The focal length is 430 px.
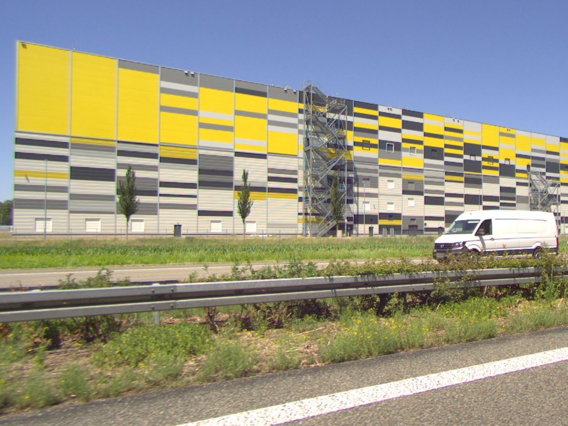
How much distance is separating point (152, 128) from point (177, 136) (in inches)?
161

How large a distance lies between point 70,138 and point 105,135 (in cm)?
497

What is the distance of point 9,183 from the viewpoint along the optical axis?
68773 mm

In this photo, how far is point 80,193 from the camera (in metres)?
71.9

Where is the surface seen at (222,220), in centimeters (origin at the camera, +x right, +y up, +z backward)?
(-1080, -133, -8001)

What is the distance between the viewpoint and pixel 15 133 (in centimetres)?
6896

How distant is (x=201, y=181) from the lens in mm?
78614

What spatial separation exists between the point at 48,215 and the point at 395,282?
7352 centimetres

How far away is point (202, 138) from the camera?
260 feet

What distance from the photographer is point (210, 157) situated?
7952 cm

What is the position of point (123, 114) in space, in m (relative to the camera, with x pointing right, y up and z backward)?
(-25.78, 15.42, -74.61)

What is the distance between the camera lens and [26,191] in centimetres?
6931

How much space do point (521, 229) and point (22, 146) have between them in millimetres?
71018

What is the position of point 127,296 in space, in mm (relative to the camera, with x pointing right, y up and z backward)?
(-1849, -960, -5421)

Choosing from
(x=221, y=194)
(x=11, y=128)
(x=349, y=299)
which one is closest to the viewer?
(x=349, y=299)

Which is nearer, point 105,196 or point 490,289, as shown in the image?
point 490,289

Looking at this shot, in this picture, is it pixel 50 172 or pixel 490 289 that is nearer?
pixel 490 289

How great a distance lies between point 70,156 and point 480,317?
7542 cm

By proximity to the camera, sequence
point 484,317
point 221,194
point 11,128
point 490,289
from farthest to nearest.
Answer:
point 221,194 → point 11,128 → point 490,289 → point 484,317

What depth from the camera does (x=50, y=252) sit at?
26523 mm

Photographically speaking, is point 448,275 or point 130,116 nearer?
point 448,275

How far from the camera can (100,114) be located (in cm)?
7331

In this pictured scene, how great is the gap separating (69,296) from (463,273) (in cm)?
590
